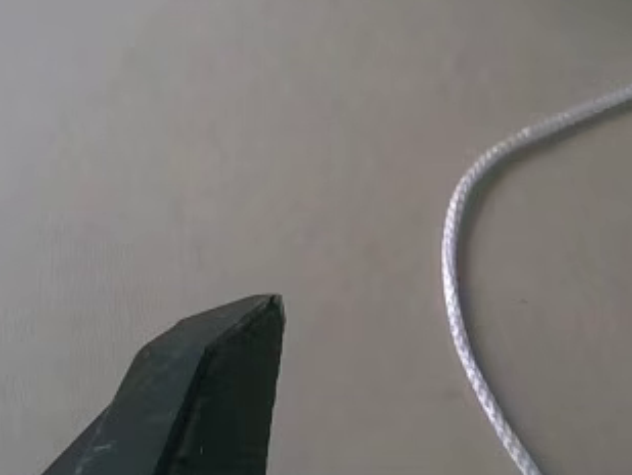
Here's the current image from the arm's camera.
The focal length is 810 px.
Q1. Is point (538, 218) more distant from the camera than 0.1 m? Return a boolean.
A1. true

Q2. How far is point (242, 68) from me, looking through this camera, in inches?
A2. 8.8 in

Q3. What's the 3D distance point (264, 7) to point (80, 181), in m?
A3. 0.073 m

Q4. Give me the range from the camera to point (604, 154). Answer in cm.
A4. 19.1 cm

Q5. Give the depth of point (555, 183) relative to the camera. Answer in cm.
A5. 18.8 cm

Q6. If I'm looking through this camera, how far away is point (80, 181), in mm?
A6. 208 mm

